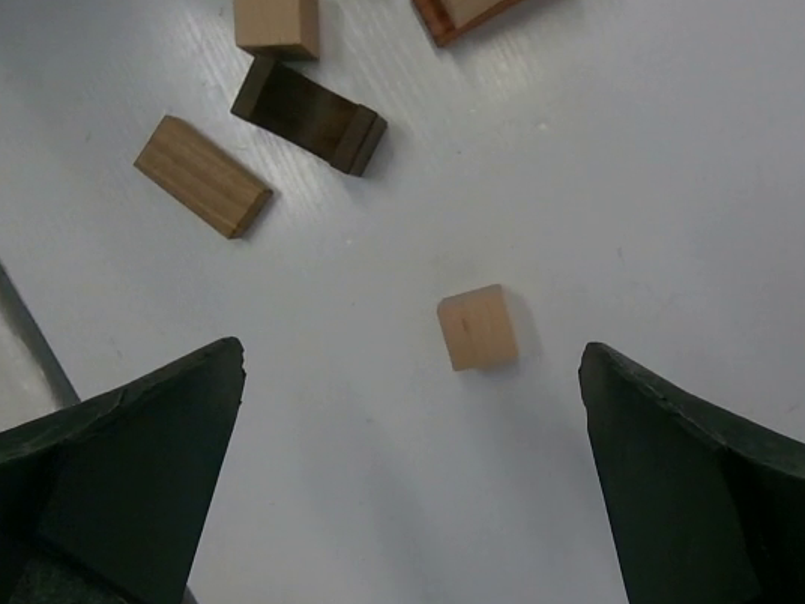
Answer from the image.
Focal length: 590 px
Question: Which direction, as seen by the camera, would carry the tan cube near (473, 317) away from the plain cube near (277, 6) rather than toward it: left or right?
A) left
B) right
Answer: B

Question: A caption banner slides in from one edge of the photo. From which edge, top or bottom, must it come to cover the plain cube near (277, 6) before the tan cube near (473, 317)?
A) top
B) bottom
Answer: A

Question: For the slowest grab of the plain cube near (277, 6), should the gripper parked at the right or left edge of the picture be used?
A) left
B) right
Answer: B

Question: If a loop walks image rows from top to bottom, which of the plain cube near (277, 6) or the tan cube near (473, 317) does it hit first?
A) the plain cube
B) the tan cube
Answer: A

